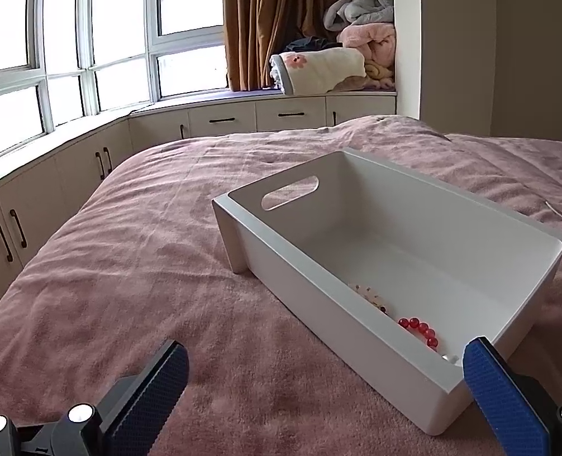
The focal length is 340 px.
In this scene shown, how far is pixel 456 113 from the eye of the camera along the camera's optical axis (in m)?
1.35

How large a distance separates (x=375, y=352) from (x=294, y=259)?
0.282ft

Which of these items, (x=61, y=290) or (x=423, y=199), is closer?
(x=423, y=199)

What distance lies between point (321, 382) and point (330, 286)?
0.305 feet

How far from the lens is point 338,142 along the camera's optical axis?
28.73 inches

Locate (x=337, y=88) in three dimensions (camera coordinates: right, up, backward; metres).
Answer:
(0.276, 0.723, -1.652)

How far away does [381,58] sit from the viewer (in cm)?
162.0

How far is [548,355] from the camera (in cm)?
21.3

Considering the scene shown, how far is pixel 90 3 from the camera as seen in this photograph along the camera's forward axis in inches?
73.35

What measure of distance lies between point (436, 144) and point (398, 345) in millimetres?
538

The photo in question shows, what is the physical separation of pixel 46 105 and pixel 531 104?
2808 mm

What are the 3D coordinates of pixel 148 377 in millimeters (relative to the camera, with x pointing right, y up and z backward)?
(-39, -42, -88)

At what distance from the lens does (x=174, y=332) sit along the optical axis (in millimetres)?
304

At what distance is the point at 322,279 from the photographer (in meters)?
0.22

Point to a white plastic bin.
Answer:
(532,286)

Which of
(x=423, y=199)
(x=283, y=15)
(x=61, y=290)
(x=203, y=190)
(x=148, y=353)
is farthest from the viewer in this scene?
(x=283, y=15)

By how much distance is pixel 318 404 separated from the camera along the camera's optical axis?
0.768 feet

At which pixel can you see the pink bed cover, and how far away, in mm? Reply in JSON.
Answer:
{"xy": [163, 286], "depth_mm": 367}

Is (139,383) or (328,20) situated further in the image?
(328,20)
